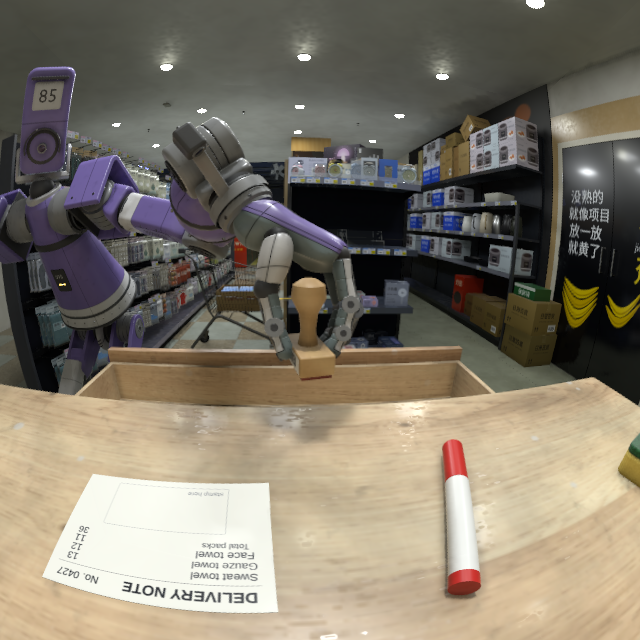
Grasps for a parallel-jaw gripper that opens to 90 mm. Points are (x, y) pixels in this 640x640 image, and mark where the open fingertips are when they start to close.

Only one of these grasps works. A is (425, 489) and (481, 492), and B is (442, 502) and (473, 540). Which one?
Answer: A

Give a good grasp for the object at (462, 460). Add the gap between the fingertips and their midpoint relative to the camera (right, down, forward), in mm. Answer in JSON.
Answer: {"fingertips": [[428, 508], [482, 510]], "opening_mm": 40, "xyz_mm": [94, 131, 179]}

